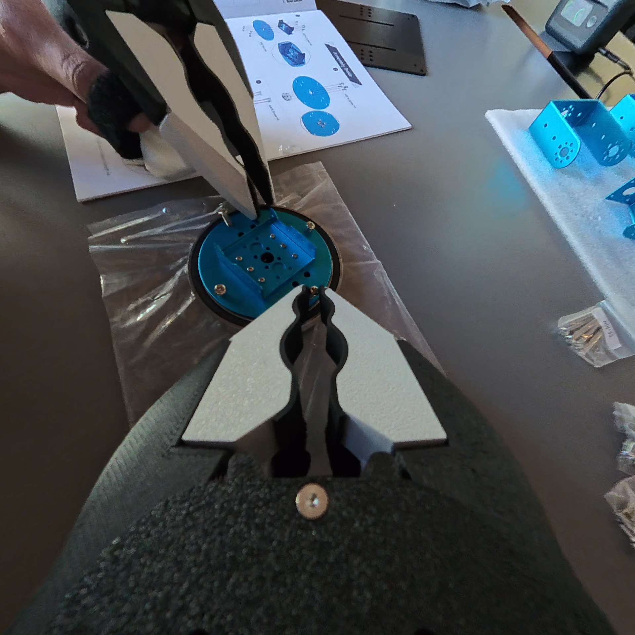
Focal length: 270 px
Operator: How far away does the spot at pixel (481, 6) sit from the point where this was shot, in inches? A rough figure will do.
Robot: 15
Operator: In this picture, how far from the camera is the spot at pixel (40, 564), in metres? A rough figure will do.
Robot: 0.11
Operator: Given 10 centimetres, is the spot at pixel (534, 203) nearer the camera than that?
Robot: No.
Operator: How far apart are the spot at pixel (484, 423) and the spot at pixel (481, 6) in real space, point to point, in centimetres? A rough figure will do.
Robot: 59
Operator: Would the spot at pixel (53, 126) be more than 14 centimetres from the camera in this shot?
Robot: Yes.
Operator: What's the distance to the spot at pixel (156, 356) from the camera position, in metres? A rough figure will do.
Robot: 0.15
